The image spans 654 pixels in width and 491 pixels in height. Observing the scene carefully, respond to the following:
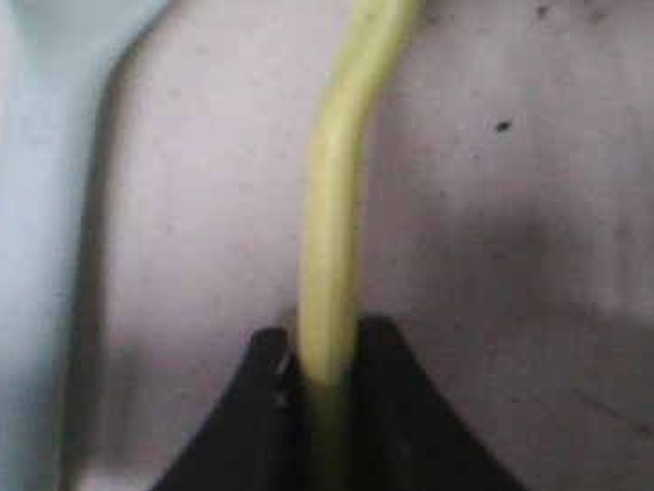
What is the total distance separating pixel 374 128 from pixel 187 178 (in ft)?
0.090

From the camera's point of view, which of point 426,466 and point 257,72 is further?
point 257,72

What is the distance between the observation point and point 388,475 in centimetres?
8.3

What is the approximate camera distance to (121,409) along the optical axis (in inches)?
5.11

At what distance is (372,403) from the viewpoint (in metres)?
0.094

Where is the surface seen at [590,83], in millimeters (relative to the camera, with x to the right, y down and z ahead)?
(36, -22, 119)

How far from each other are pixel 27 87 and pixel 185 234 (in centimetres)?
2.9

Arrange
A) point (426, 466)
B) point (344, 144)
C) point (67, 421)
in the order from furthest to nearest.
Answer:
1. point (67, 421)
2. point (344, 144)
3. point (426, 466)

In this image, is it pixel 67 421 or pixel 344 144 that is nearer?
pixel 344 144

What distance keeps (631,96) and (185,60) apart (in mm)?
61

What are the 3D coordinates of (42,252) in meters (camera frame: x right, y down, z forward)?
(-0.039, 0.001, 0.121)

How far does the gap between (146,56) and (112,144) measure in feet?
0.043

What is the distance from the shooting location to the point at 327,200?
10.9cm

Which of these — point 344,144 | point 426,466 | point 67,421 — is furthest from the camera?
point 67,421

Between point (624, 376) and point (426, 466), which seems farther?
point (624, 376)

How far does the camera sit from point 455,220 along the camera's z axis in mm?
125

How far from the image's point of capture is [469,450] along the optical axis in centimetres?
8.6

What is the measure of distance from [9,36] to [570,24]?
0.078 m

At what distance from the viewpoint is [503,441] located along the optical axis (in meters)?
0.128

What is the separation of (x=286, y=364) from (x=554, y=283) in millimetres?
42

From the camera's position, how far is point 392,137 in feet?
0.406

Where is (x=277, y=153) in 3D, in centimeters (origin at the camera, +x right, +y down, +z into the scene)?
(-0.7, -1.3, 12.4)

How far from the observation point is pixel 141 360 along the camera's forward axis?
0.423ft
